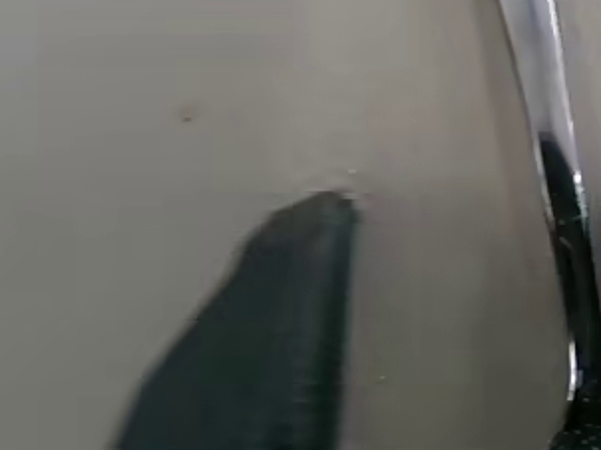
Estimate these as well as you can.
I'd like the distance from the camera to the spot at (480, 190).
A. 42.4 cm
B. 10.2 cm
C. 20.8 cm
Answer: B.
Depth of the spot at (454, 405) from the viewer?
A. 10.0 cm
B. 17.4 cm
Answer: A.
Where along the depth axis is the spot at (412, 423), counting from the camera?
A. 1.3 cm
B. 2.6 cm
C. 10.1 cm
D. 5.1 cm
Answer: C.
How much is the distance from the spot at (480, 190) to the spot at (454, 405)?
Answer: 2.8 cm.
What's the z-distance of the spot at (291, 112) from the camera?
A. 5.1 cm
B. 2.4 cm
C. 10.9 cm
D. 23.5 cm
Answer: C.
